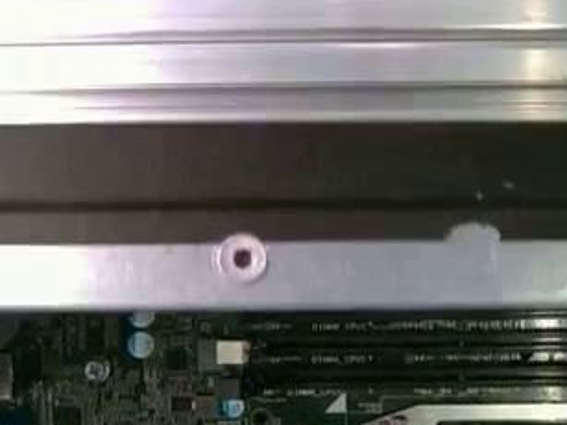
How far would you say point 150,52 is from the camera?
0.814 ft

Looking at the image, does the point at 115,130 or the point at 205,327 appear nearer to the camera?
the point at 115,130

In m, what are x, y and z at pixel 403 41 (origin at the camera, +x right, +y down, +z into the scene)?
(0.040, -0.058, 0.252)

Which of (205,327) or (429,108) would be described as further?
(429,108)

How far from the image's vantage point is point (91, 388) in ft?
0.713

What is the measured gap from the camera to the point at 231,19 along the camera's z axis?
24.9cm

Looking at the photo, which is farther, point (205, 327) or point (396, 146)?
point (205, 327)

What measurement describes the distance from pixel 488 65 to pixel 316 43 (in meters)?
0.059

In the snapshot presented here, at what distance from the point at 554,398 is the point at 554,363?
11 millimetres

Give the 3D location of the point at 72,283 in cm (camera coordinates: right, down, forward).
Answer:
(-2.1, 0.7, 7.2)

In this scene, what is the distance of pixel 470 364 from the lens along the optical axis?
22.0cm

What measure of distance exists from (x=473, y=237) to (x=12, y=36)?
214 mm

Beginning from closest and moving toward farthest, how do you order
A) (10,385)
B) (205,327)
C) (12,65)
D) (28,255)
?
1. (28,255)
2. (10,385)
3. (205,327)
4. (12,65)

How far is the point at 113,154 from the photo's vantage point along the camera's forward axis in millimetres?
72

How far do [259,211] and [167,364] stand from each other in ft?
0.513

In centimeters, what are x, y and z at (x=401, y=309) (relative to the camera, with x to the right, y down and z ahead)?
(1.2, 1.0, 7.3)

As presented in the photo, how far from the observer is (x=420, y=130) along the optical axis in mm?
72

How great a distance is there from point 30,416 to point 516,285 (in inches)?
7.15

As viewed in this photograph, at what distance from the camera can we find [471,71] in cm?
25.3

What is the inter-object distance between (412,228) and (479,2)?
20.0 cm

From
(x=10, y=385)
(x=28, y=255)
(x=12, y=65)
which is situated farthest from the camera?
(x=12, y=65)

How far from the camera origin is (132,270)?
0.236 feet

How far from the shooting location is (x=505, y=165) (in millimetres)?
73
